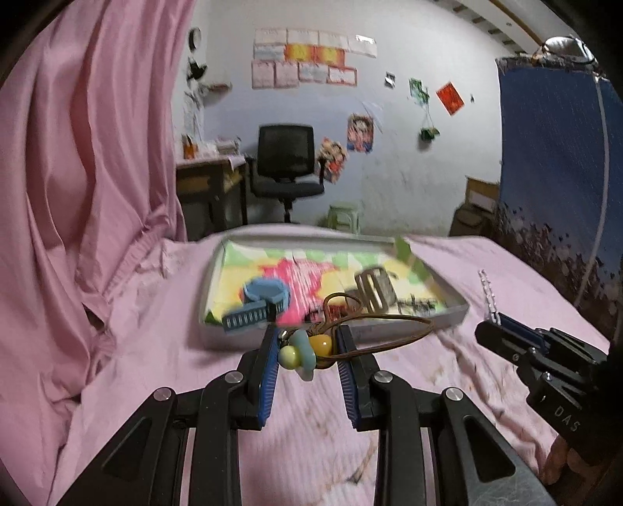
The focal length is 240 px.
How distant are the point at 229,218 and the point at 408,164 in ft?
5.996

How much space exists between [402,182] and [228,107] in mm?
1808

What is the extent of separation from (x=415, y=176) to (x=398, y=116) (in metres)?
0.656

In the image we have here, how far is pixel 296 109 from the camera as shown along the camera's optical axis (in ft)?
5.734

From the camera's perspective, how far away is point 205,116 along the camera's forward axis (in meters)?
1.634

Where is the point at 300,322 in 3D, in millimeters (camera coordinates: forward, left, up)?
(273, 9, -60)

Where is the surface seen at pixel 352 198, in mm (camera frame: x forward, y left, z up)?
(2199, -427, 690)

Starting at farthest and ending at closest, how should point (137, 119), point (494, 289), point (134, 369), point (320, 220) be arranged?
point (320, 220) > point (137, 119) > point (494, 289) > point (134, 369)

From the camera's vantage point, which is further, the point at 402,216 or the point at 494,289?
the point at 402,216

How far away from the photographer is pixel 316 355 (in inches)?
3.84

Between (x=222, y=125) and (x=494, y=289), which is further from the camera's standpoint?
(x=222, y=125)

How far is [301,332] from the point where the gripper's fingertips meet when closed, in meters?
0.024

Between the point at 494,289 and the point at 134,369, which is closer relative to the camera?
the point at 134,369

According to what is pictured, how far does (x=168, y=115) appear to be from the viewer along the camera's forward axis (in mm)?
687

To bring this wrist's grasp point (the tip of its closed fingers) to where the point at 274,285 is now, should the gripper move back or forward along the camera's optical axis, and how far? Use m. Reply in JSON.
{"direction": "forward", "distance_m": 0.139}

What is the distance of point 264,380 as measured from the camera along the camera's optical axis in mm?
76

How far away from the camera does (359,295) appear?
0.298m

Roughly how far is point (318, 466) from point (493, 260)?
0.668 metres

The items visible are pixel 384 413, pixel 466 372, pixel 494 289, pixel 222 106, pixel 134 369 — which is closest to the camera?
pixel 384 413

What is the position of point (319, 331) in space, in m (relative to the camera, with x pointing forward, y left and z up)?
(0.117, -0.006, -0.030)

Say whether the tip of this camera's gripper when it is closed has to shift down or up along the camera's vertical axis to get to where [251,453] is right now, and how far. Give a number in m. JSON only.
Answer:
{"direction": "down", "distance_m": 0.089}

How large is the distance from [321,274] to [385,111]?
222.6 cm

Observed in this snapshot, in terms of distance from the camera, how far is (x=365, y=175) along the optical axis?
83.18 inches

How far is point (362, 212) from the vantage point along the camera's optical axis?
2273mm

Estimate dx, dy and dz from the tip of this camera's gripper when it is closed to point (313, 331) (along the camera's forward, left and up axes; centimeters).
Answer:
(-1.4, -0.3, 0.5)

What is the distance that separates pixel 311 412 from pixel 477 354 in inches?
8.30

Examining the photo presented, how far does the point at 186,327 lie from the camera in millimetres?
246
